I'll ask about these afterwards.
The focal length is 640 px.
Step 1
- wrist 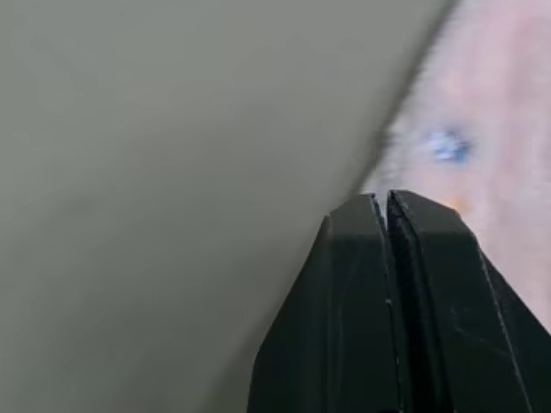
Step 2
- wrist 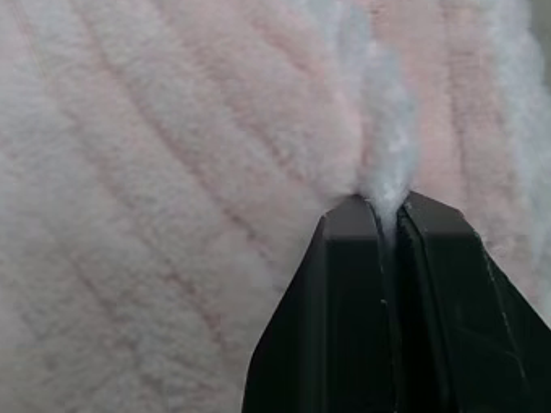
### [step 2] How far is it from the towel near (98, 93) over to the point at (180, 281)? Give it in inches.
1.5

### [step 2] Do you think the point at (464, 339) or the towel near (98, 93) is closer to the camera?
point at (464, 339)

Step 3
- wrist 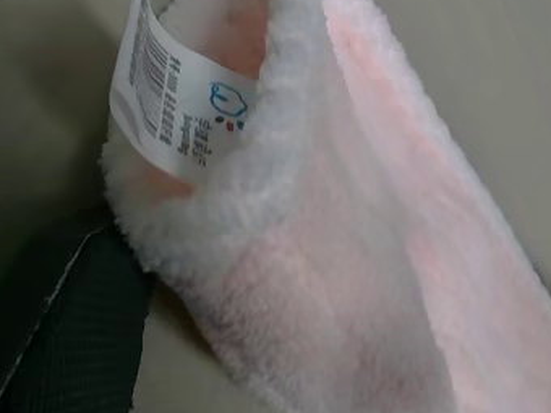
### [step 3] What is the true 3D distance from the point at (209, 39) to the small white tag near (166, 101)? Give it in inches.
1.0

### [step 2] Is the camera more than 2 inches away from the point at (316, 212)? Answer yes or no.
yes

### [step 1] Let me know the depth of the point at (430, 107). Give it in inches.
6.3

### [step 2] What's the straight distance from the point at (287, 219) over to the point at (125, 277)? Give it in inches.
1.1

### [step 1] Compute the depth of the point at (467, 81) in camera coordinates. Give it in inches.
6.3

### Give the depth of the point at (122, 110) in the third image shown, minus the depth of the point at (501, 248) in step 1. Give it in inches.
-2.3

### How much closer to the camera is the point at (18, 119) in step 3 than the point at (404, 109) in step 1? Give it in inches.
3.1

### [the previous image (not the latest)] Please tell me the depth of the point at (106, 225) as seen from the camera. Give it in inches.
4.4

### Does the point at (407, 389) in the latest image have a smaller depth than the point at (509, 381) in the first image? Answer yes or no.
no

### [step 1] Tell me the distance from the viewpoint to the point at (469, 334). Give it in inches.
2.6

